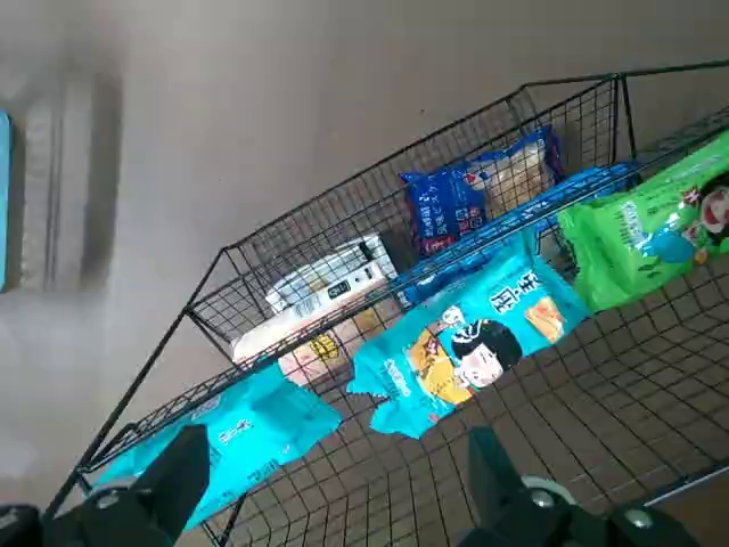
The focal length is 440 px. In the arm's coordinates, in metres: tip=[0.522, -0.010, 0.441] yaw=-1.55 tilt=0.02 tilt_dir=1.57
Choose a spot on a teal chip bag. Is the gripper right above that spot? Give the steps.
Teal chip bag: pixel (463, 353)
Where the gripper would land: (350, 374)
Offset right in the picture ~ 0.051 m
Offset up in the picture ~ 0.013 m
Picture right, in the arm's axes = (cos(yaw), sin(yaw)) = (cos(-1.55), sin(-1.55)) = (0.021, -1.000)
Picture up, in the arm's axes = (-sin(yaw), cos(yaw)) = (1.000, 0.021)
Move = offset right * picture right + offset up * picture up = 0.051 * (0.021, -1.000) + 0.013 * (1.000, 0.021) = (0.014, -0.051) m
Target = tip + move = (0.522, -0.010) + (0.014, -0.051) = (0.536, -0.061) m
Distance to move = sqrt(0.014**2 + (-0.051)**2) = 0.053 m
Lined up (within 0.02 m)? 0.053 >= 0.02, so no
